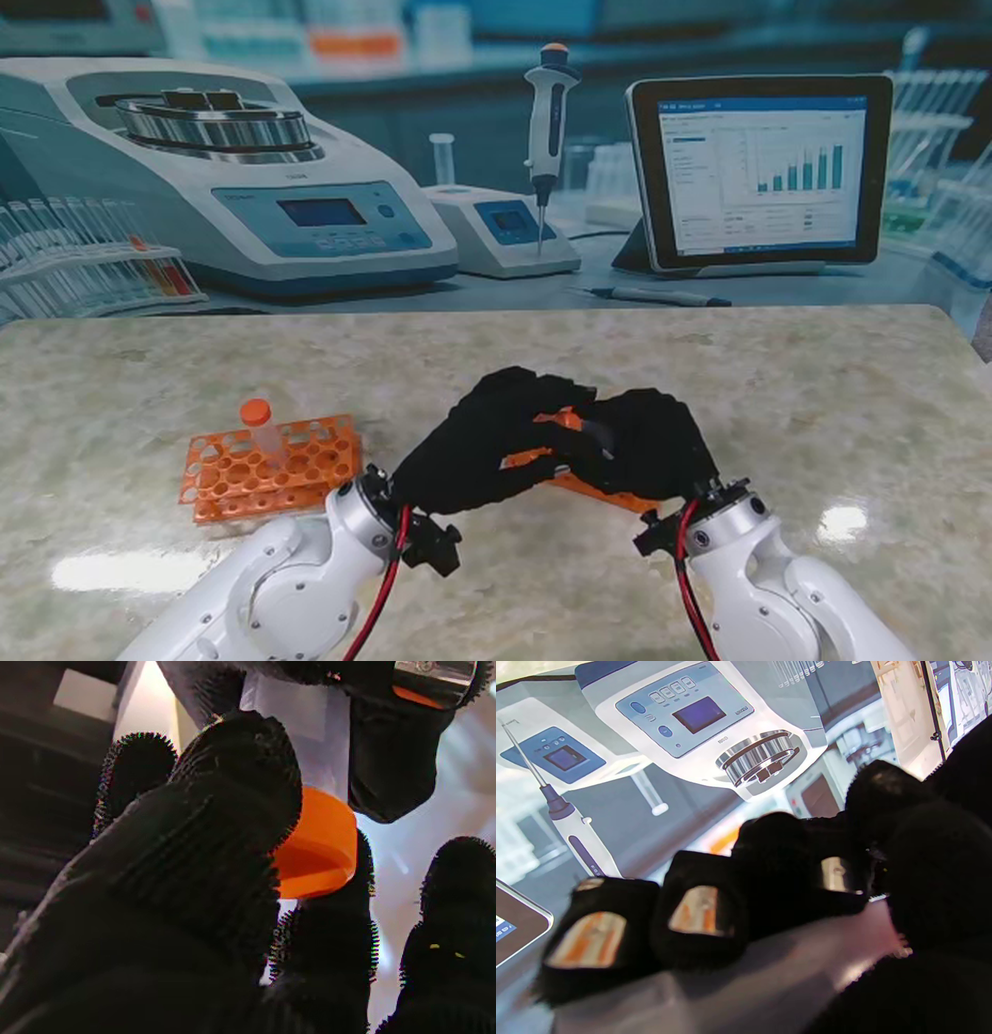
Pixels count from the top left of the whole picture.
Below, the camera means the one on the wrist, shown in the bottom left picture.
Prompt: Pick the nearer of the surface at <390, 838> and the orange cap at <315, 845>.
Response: The orange cap at <315, 845> is nearer the lens.

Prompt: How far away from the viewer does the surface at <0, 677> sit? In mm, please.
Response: It's roughly 4465 millimeters from the lens.

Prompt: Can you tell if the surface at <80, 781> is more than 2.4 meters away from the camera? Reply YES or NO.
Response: YES.

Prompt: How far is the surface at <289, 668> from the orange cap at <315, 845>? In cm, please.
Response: They're about 4 centimeters apart.

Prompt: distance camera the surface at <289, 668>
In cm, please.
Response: The camera is 13 centimeters from the surface at <289, 668>.

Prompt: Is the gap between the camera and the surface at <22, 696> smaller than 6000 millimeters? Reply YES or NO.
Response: YES.

